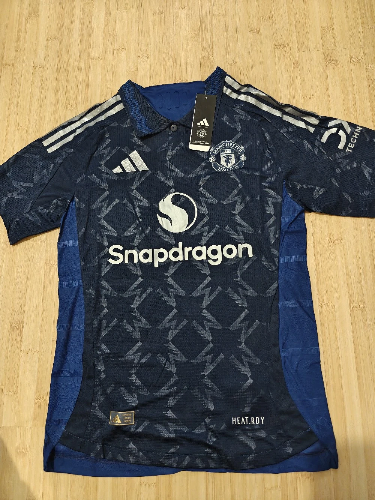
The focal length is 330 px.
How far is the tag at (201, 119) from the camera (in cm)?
65.5
